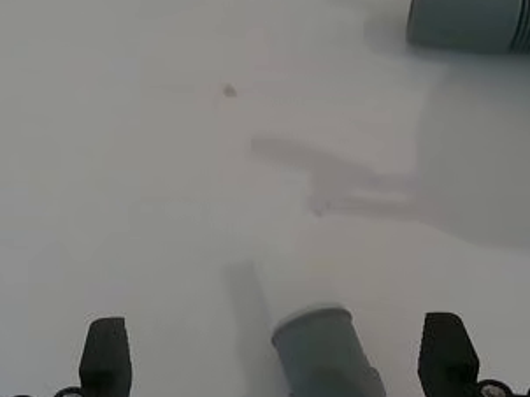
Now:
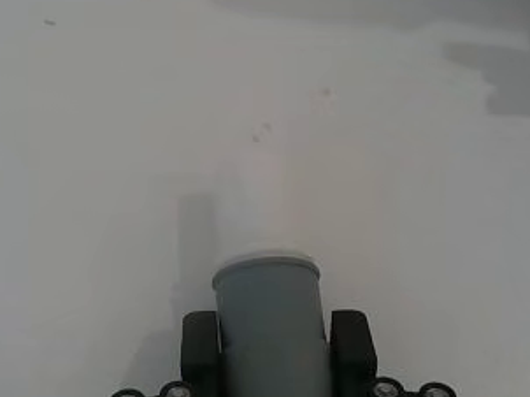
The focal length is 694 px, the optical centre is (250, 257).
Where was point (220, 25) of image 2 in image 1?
[291, 126]
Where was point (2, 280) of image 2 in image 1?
[125, 313]
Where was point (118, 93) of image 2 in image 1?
[212, 176]
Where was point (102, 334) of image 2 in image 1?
[199, 358]
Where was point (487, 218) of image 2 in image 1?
[501, 284]
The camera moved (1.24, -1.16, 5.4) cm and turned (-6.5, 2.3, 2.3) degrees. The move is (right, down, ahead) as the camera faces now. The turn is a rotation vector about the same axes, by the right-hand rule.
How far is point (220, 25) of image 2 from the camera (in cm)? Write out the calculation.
Same point in image 1: (291, 126)
Lens distortion: small
Corrected for the turn = (291, 126) rotated by (6.5, -2.3, -2.3) degrees = (257, 42)
Parallax in x = 257 - 220 = 37 px
Pixels from centre = 257 - 250 = 7 px
Depth = (focal length * move right - pixels from centre * move ahead) / parallax = (694 * 1.24 - 7 * 5.4) / 37 = (860.56 - 37.8) / 37 = 822.76 / 37 = 22.2 cm
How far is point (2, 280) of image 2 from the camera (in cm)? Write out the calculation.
Same point in image 1: (125, 313)
Lens distortion: small
Corrected for the turn = (125, 313) rotated by (6.5, -2.3, -2.3) degrees = (97, 240)
Parallax in x = 97 - 2 = 95 px
Pixels from centre = 97 - 250 = -153 px
Depth = (focal length * move right - pixels from centre * move ahead) / parallax = (694 * 1.24 - (-153) * 5.4) / 95 = (860.56 - (-826.2)) / 95 = 1686.76 / 95 = 17.8 cm
